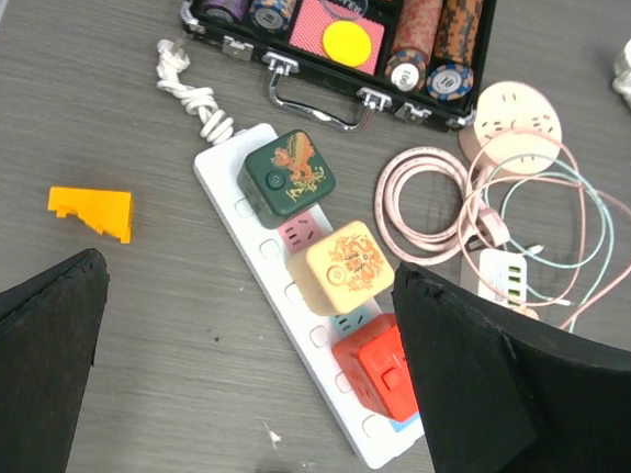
**how far do I still have to push forward to be even with the green cube at 288,175
Use a full sentence.**
The approach depth from the fingertips to the green cube at 288,175 is about 16.8 centimetres.

**Which way must you shift to be aligned with the green cube at 288,175: left or right? Use a full sentence.**
To reach the green cube at 288,175, the hand has to go right.

